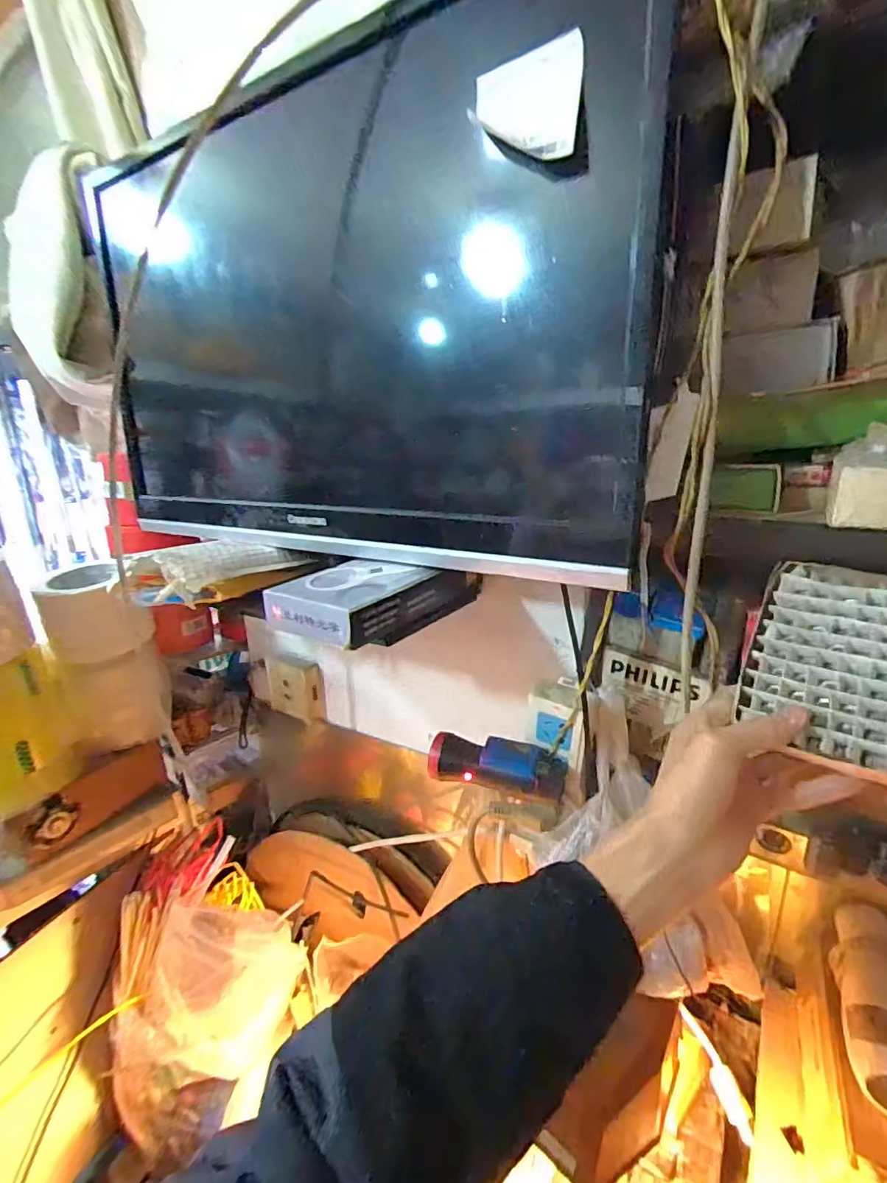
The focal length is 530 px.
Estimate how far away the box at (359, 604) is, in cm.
50.4
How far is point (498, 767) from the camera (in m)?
0.490
